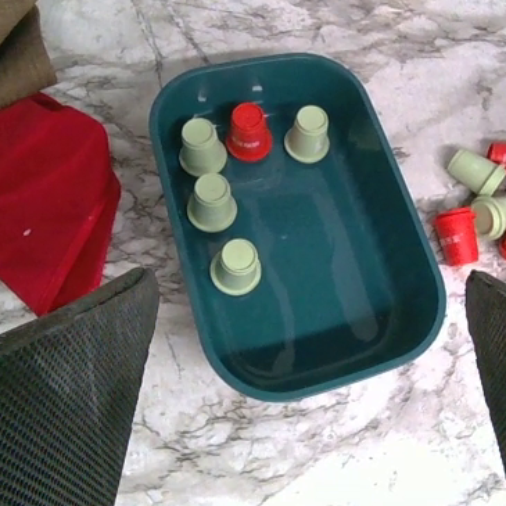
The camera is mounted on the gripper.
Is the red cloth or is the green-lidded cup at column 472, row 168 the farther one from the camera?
The green-lidded cup.
